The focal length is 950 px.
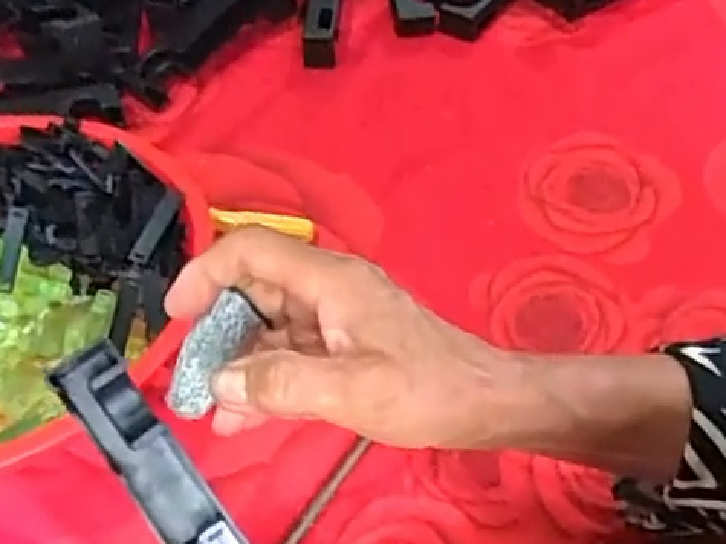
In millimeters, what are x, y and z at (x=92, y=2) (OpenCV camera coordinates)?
(-203, -203, 724)

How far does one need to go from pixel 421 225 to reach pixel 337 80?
16.5 cm

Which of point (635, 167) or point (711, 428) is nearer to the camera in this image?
point (711, 428)

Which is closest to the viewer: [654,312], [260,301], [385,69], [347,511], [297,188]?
[260,301]

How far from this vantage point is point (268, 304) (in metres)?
0.368

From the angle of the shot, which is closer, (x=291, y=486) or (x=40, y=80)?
(x=291, y=486)

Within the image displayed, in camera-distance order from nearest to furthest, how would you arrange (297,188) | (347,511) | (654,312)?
(347,511), (654,312), (297,188)

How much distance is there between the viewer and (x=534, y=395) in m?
0.343

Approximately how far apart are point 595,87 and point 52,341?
424mm

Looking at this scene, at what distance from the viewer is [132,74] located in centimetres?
69.2

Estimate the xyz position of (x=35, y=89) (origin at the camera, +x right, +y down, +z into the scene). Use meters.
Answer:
(-0.229, -0.128, 0.675)

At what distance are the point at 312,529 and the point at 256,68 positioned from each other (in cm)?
38.7

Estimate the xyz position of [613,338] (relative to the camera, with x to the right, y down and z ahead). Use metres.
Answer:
(0.149, 0.040, 0.563)

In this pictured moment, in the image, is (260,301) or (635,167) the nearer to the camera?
(260,301)

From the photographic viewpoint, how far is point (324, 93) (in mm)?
714

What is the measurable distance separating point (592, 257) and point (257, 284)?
298 mm

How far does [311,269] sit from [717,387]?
0.169 m

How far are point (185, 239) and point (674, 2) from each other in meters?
0.474

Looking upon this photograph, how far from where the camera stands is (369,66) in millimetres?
736

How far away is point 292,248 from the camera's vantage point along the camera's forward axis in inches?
13.59

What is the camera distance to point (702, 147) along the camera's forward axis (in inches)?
25.84

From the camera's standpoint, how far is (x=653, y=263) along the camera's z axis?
0.591m

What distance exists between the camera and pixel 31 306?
516 millimetres
